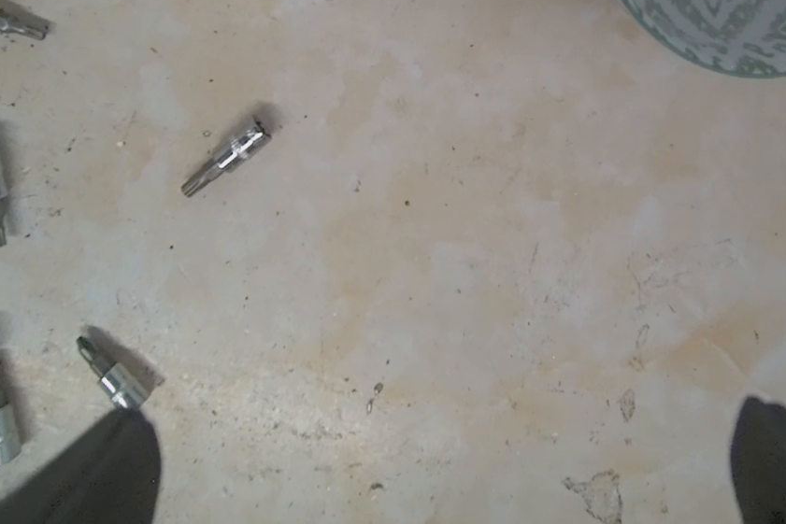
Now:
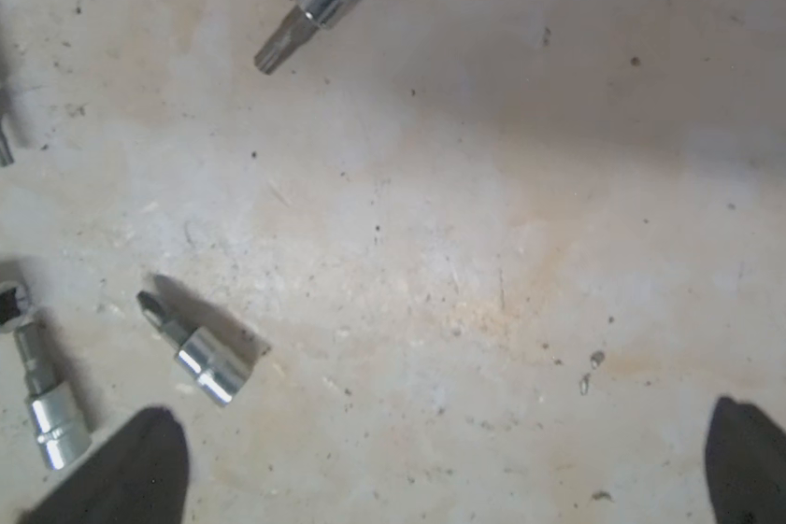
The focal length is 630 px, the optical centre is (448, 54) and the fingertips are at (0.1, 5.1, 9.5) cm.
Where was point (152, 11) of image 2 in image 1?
[118, 153]
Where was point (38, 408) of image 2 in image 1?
out of view
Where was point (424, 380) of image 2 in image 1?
[266, 403]
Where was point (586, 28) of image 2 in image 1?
[380, 182]
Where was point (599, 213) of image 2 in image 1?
[383, 293]
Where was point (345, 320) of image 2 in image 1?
[218, 361]
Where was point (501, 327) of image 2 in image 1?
[319, 366]
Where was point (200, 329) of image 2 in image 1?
[118, 364]
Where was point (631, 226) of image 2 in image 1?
[401, 301]
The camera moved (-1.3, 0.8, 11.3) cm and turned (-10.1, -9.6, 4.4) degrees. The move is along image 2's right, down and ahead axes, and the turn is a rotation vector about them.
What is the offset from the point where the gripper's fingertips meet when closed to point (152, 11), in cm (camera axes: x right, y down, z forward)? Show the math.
Same point in image 1: (118, 153)
Lens distortion: small
With the camera's turn undone = (118, 153) rotated by (10.1, 9.6, -4.4) degrees = (250, 57)
Shift in x = 250 - 152 = 98 px
Pixels from centre = 250 - 448 = -198 px
Depth = (focal length * move right - pixels from centre * move ahead) / shift = (630 * (-1.3) - (-198) * 11.3) / 98 = (-819 - (-2237.4)) / 98 = 1418.4 / 98 = 14.5 cm
Right of the camera = (x - centre x) * depth / focal length = (152 - 448) * 14.5 / 630 = -6.8 cm
Down from the camera = (y - centre y) * depth / focal length = (11 - 54) * 14.5 / 630 = -1.0 cm
From the fingertips = (right, down, depth) - fingertips = (-6.8, -1.0, 14.5) - (0.1, 5.1, 9.5) = (-6.9, -6.1, 5.0) cm
Would the fingertips close on that exact spot? no
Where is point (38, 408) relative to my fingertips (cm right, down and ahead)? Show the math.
Same point in image 1: out of view, so can't triangulate
Depth by eye ~ 15.6 cm
Right of the camera ~ -10.2 cm
Down from the camera ~ 8.2 cm
From the fingertips = (right, down, depth) - fingertips = (-10.2, 8.2, 15.6) - (0.1, 5.1, 9.5) = (-10.3, 3.1, 6.1) cm
Would the fingertips close on that exact spot? no
